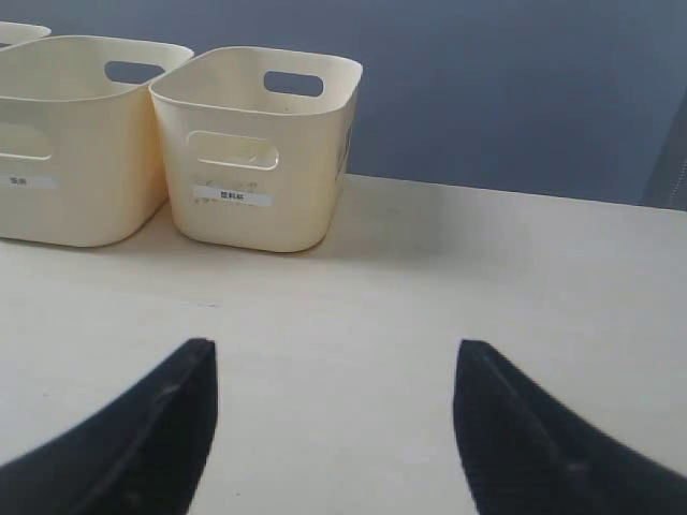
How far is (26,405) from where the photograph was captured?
0.34m

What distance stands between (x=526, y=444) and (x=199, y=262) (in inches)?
17.33

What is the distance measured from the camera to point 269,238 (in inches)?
19.76

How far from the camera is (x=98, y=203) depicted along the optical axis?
472mm

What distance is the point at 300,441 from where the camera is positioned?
33.1 cm

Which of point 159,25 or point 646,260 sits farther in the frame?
point 159,25

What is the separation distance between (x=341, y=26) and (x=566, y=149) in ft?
1.42

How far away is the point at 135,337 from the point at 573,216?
50.1 centimetres

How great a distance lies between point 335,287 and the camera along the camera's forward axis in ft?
1.56

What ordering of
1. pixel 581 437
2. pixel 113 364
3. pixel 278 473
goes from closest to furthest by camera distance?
pixel 581 437, pixel 278 473, pixel 113 364

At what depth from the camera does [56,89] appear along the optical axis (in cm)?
61.4

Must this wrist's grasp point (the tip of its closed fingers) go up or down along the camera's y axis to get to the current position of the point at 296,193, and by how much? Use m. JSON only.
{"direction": "up", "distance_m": 0.070}

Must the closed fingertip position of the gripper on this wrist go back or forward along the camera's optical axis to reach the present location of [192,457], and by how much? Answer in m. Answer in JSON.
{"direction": "back", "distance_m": 0.018}

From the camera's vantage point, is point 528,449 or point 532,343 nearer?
point 528,449

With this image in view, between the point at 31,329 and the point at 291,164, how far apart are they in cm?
23.7

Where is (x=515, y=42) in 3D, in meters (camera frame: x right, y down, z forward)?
(0.269, -0.299, 0.825)

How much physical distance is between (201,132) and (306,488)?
0.29m

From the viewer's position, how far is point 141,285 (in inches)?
17.93

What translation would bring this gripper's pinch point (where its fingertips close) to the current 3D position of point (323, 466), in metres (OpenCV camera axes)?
(-0.010, 0.106, 0.197)

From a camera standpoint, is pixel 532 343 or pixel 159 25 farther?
pixel 159 25

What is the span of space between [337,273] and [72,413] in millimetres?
241

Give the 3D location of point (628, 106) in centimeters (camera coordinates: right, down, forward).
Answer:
(46.5, -20.9, 86.8)

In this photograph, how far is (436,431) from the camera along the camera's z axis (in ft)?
1.13

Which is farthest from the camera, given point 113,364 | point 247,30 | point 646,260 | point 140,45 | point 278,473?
point 247,30

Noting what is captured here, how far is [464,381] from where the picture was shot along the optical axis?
11.3cm

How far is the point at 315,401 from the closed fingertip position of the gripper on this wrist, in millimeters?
253

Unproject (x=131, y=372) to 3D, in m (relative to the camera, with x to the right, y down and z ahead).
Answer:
(-0.146, 0.095, 0.370)
